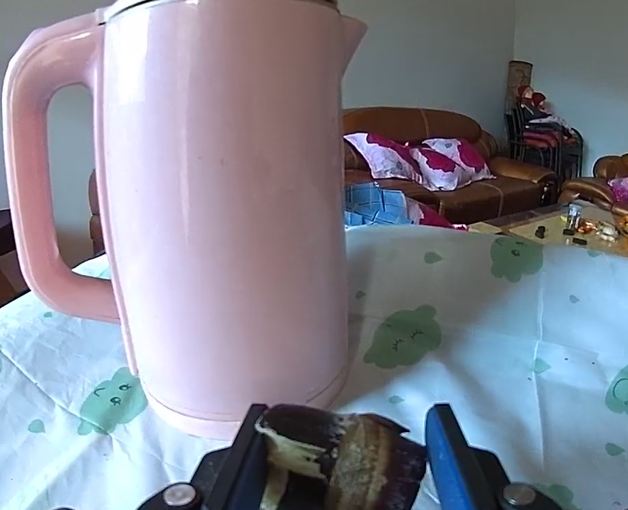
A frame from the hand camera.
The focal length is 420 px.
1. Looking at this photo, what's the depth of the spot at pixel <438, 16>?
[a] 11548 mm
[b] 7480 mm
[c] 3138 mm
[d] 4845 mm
[c] 3138 mm
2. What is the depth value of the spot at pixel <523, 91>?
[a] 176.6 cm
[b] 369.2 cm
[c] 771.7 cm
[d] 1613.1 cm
[b] 369.2 cm
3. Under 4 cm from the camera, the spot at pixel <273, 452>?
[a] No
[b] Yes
[a] No
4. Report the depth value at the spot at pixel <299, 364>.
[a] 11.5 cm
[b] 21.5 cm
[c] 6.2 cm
[b] 21.5 cm
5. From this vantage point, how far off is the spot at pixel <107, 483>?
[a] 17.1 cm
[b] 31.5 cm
[a] 17.1 cm
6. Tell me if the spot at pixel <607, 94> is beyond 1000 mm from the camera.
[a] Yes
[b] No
[a] Yes
